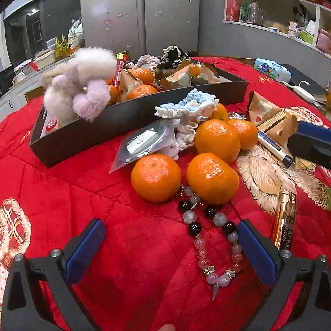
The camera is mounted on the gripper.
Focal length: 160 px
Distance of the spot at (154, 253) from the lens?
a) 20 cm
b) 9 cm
b) 9 cm
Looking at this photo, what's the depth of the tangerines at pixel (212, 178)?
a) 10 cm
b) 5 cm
a) 10 cm
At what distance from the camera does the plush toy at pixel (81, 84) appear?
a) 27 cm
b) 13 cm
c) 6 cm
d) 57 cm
b) 13 cm
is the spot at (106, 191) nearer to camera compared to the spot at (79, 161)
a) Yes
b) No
a) Yes
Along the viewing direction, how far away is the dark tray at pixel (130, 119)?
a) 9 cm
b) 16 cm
b) 16 cm
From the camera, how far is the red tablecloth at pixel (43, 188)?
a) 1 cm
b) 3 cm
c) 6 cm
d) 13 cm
d) 13 cm
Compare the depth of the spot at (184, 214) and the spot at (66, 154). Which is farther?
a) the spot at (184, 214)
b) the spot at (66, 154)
b) the spot at (66, 154)
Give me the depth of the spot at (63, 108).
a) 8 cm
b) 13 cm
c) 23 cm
b) 13 cm
